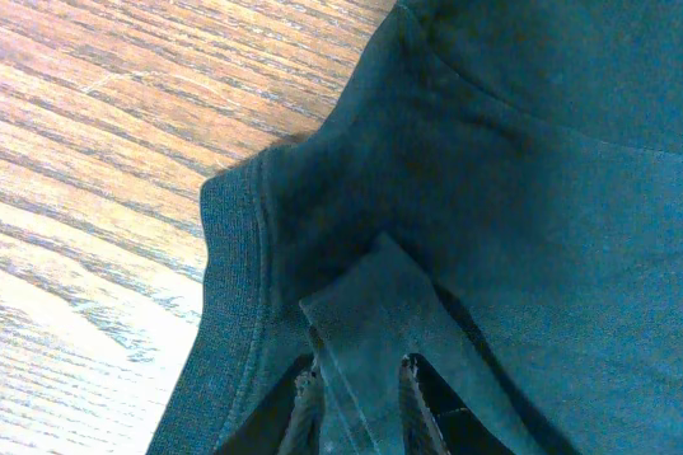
The distance separating the fabric located at (538, 141) from the fingertips is 9.7 centimeters.
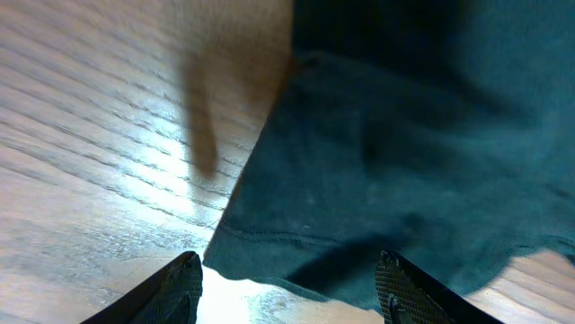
The distance separating the fabric located at (411, 161) from the fingertips is 7.0 centimeters.
